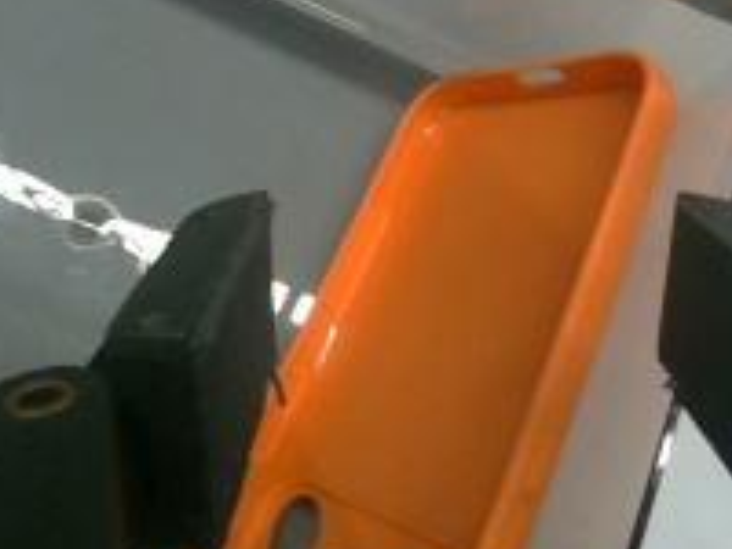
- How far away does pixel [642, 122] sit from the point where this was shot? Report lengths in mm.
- 156 millimetres
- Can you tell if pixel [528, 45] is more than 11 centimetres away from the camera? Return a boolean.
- true
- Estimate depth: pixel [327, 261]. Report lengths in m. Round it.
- 0.21 metres
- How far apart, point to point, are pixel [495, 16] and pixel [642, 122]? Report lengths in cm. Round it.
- 9 centimetres
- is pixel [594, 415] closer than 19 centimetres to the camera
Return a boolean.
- true
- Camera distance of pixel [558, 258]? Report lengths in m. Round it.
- 0.17 metres
